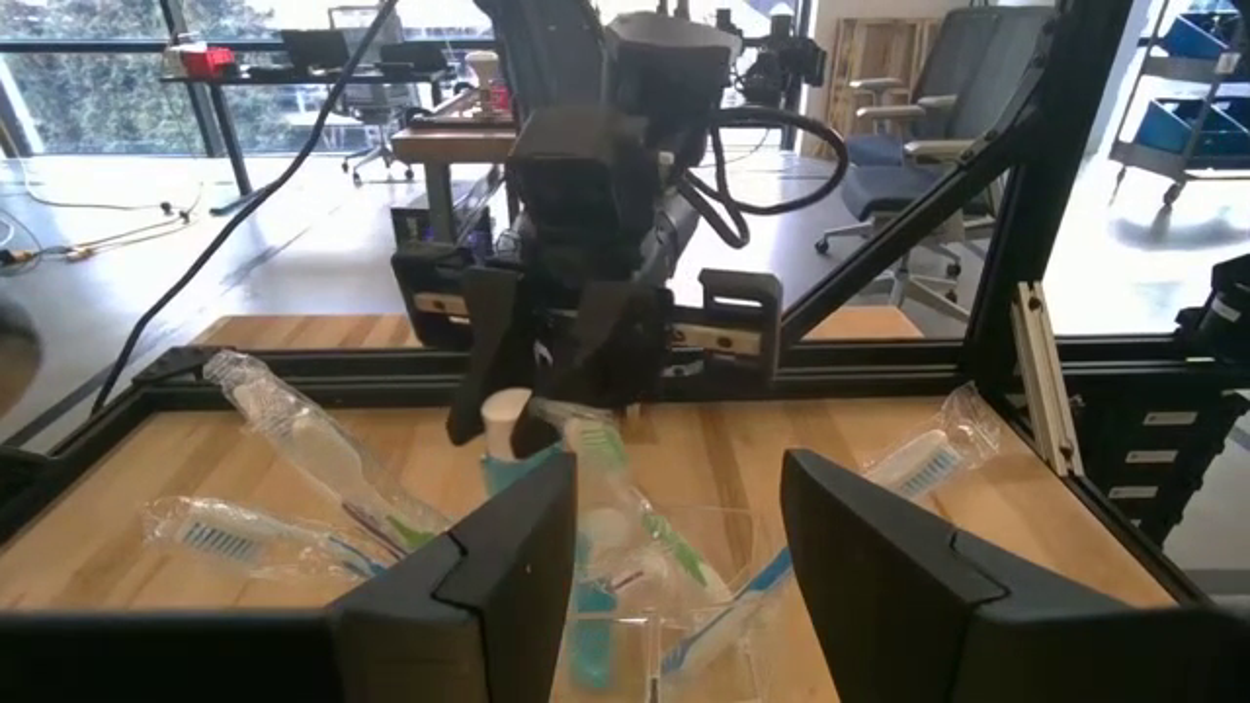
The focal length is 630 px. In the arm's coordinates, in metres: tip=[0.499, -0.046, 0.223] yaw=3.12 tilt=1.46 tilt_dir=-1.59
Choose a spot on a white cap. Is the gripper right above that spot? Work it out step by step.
White cap: pixel (504, 403)
Spot straight below the gripper: below the image
Gap right in the image: about -0.057 m
Gap up in the image: about 0.115 m
Image right, in the arm's axes = (cos(yaw), sin(yaw)) = (cos(3.12), sin(3.12)) = (-1.000, 0.022)
Image up, in the arm's axes = (-sin(yaw), cos(yaw)) = (-0.022, -1.000)
Move = gap right * image right + gap up * image up = -0.057 * (-1.000, 0.022) + 0.115 * (-0.022, -1.000) = (0.054, -0.116) m
New position = tip + move = (0.499, -0.046) + (0.054, -0.116) = (0.553, -0.162) m
Distance to move = sqrt(0.054^2 + (-0.116)^2) = 0.128 m
Lined up (within 0.02 m)? 0.128 >= 0.02, so no
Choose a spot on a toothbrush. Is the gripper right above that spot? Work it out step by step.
Toothbrush: pixel (700, 647)
Spot straight below the gripper: below the image
Gap right in the image: about 0.021 m
Gap up in the image: about 0.119 m
Image right, in the arm's axes = (cos(yaw), sin(yaw)) = (cos(3.12), sin(3.12)) = (-1.000, 0.022)
Image up, in the arm's axes = (-sin(yaw), cos(yaw)) = (-0.022, -1.000)
Move = gap right * image right + gap up * image up = 0.021 * (-1.000, 0.022) + 0.119 * (-0.022, -1.000) = (-0.024, -0.119) m
New position = tip + move = (0.499, -0.046) + (-0.024, -0.119) = (0.475, -0.165) m
Distance to move = sqrt((-0.024)^2 + (-0.119)^2) = 0.121 m
Lined up (within 0.02 m)? 0.121 >= 0.02, so no
